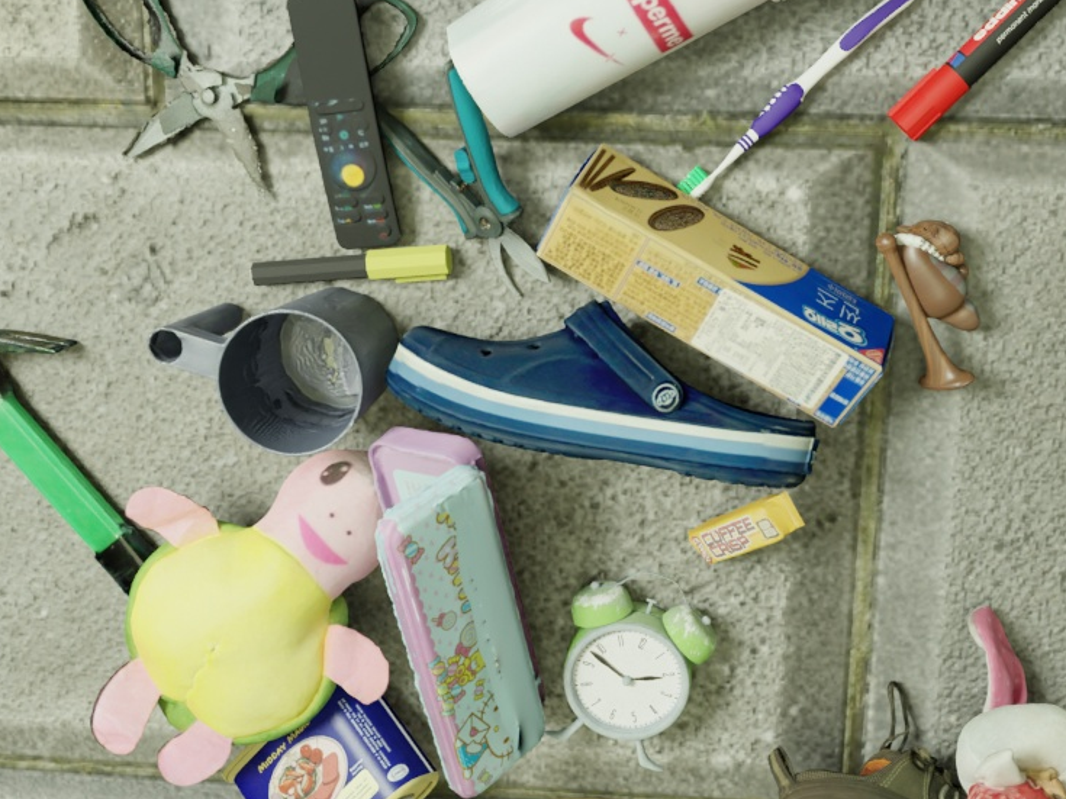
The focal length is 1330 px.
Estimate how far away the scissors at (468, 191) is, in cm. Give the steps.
Edges: (389, 111), (533, 275)
Physical size across the line of sight: about 12.9 cm
Apparent size = sqrt((533 - 389)^2 + (275 - 111)^2) = 218 px
Distance from the camera = focal length * physical size / apparent size = 1330 * 12.9 / 218 = 78.7 cm
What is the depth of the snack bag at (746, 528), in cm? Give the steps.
Edges: (695, 549), (797, 509)
Physical size across the line of sight: about 6.6 cm
Apparent size = sqrt((797 - 695)^2 + (549 - 509)^2) = 110 px
Distance from the camera = focal length * physical size / apparent size = 1330 * 6.6 / 110 = 79.8 cm
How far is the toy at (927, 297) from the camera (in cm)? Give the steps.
Edges: (913, 224), (964, 386)
Physical size across the line of sight: about 10.0 cm
Apparent size = sqrt((964 - 913)^2 + (386 - 224)^2) = 170 px
Distance from the camera = focal length * physical size / apparent size = 1330 * 10.0 / 170 = 78.2 cm
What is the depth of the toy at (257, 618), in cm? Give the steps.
Edges: (177, 493), (177, 785)
Physical size across the line of sight: about 17.9 cm
Apparent size = 785 - 493 = 292 px
Distance from the camera = focal length * physical size / apparent size = 1330 * 17.9 / 292 = 81.5 cm
